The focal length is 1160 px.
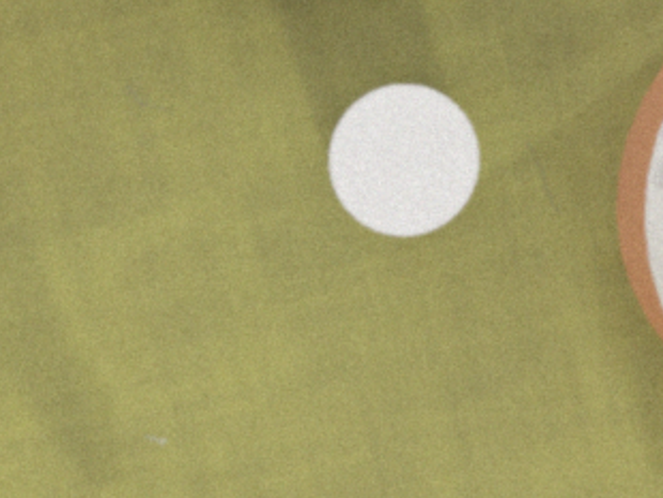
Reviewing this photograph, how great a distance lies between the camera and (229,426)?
158mm

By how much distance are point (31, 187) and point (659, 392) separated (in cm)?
8.9

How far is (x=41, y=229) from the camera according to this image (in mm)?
155

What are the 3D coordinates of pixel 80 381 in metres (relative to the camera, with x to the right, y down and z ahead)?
(-0.034, 0.018, 0.157)

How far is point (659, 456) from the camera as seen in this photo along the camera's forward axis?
0.518ft

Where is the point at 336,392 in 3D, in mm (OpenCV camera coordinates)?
(1, 20, 157)

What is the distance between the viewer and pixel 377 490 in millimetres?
159

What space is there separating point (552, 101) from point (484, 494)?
54mm

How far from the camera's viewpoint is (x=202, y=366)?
15.7 centimetres

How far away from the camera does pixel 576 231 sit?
6.10 inches

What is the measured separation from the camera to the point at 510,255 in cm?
15.5

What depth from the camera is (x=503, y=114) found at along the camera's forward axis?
0.15 metres

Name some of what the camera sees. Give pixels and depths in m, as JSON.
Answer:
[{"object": "cap", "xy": [403, 159], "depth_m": 0.139}]
